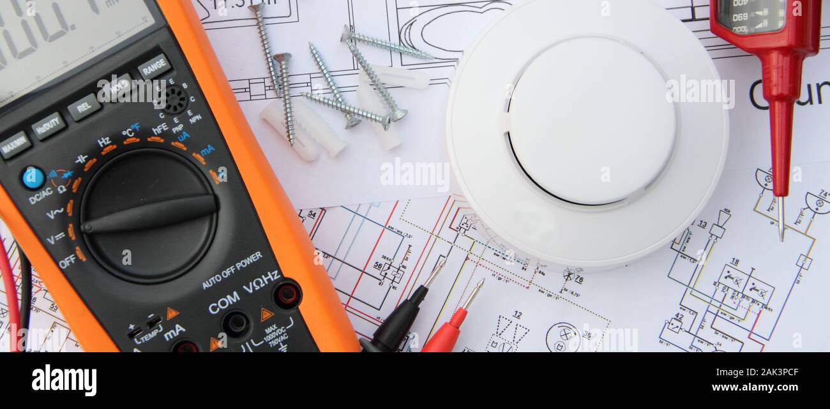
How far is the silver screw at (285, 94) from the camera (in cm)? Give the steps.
Edges: (285, 52), (289, 144)
Actual span ≈ 3.5 cm
Span in pixels = √((289 - 285)² + (144 - 52)²) = 92 px
Focal length ≈ 1000 px
Depth = focal length · actual span / span in pixels = 1000 · 3.5 / 92 = 38.0 cm
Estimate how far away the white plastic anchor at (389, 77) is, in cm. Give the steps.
Edges: (358, 74), (429, 79)
Actual span ≈ 2.7 cm
Span in pixels = √((429 - 358)² + (79 - 74)²) = 71 px
Depth = focal length · actual span / span in pixels = 1000 · 2.7 / 71 = 38.0 cm
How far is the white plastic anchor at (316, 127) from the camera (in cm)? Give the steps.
Edges: (292, 99), (340, 153)
Actual span ≈ 2.8 cm
Span in pixels = √((340 - 292)² + (153 - 99)²) = 72 px
Depth = focal length · actual span / span in pixels = 1000 · 2.8 / 72 = 38.9 cm
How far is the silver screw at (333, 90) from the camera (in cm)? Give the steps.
Edges: (310, 42), (350, 128)
Actual span ≈ 3.7 cm
Span in pixels = √((350 - 310)² + (128 - 42)²) = 95 px
Depth = focal length · actual span / span in pixels = 1000 · 3.7 / 95 = 38.9 cm
